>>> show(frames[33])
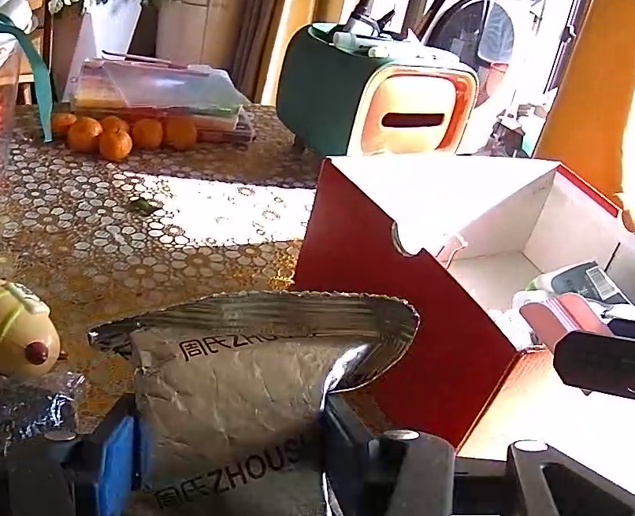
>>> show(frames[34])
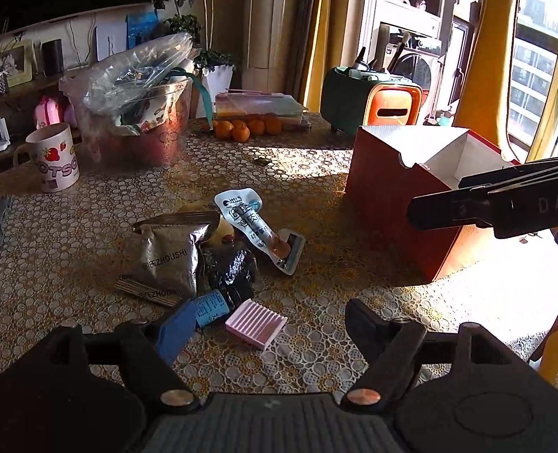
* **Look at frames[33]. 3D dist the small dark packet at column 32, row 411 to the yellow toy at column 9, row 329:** 5.2 cm
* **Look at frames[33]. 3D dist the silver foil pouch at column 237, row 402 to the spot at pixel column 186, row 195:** 43.1 cm
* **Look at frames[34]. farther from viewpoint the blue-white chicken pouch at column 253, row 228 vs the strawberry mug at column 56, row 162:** the strawberry mug
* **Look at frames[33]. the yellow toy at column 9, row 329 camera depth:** 29.4 cm
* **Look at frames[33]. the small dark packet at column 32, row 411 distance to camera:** 27.3 cm
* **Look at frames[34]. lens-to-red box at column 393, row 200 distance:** 38.1 cm
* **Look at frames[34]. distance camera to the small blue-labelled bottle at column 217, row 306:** 26.6 cm
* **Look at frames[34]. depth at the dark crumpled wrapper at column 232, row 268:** 30.3 cm
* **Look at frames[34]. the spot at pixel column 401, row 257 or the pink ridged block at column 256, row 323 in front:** the pink ridged block at column 256, row 323
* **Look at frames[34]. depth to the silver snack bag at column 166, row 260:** 29.0 cm
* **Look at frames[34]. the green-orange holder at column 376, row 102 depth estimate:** 57.0 cm
